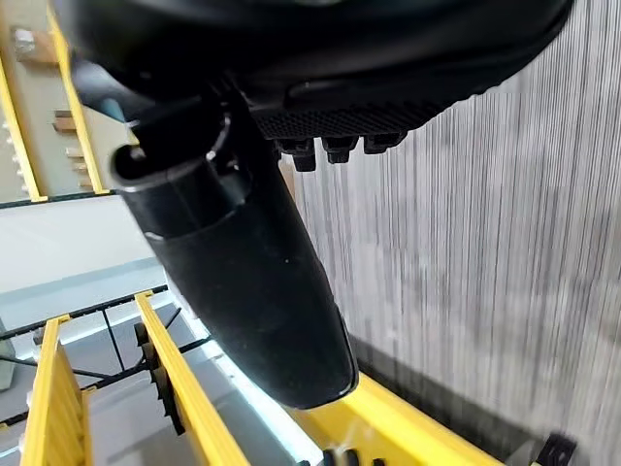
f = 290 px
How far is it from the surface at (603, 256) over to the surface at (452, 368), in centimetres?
Estimated: 44.5 centimetres.

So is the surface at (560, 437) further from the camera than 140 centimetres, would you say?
no

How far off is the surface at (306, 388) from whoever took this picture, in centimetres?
The surface at (306, 388) sits about 8.8 centimetres away.

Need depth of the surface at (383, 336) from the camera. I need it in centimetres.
98.7 centimetres or so.

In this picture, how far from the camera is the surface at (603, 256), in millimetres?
It's 505 millimetres away.

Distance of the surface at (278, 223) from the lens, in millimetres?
The depth is 67 millimetres.

